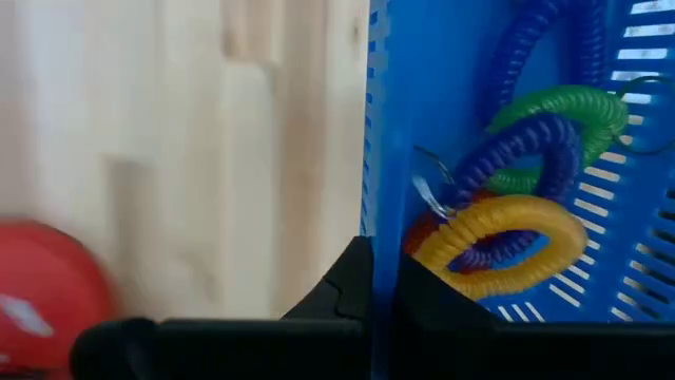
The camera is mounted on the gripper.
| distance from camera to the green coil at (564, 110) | 143 mm |
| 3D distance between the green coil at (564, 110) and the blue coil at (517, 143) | 30 mm |
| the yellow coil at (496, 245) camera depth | 145 mm |
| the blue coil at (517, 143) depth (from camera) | 135 mm |
